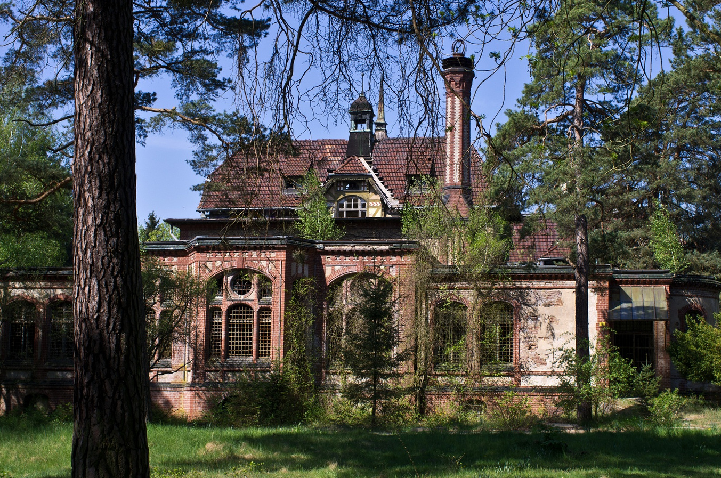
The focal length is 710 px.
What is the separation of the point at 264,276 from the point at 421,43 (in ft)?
55.0

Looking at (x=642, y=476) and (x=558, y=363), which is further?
(x=558, y=363)

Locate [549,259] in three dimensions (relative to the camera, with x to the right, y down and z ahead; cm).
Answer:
(831, 91, 3108)

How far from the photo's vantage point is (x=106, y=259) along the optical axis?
5.59 m

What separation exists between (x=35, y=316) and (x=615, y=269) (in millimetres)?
18334

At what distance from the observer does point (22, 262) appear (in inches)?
1413

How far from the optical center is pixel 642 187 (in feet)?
107

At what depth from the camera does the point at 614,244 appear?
2697 centimetres

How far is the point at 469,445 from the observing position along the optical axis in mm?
11861

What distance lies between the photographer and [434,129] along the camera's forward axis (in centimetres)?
495

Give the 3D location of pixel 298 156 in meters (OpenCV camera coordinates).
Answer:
(-0.55, -0.72, 6.28)

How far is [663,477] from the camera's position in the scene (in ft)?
27.4

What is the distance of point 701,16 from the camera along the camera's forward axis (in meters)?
7.21

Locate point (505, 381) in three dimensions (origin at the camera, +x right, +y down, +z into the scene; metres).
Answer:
(4.31, 4.22, 20.96)

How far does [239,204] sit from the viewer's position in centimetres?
783

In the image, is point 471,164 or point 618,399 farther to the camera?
point 618,399

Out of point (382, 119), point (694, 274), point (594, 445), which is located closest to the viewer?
point (382, 119)

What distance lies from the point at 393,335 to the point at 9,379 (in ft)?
42.7

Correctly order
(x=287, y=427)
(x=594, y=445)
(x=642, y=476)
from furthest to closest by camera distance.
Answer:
(x=287, y=427) → (x=594, y=445) → (x=642, y=476)

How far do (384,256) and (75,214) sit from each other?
1633 cm

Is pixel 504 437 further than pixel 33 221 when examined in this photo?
No

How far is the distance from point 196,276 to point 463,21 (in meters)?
15.5

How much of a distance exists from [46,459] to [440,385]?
37.6ft
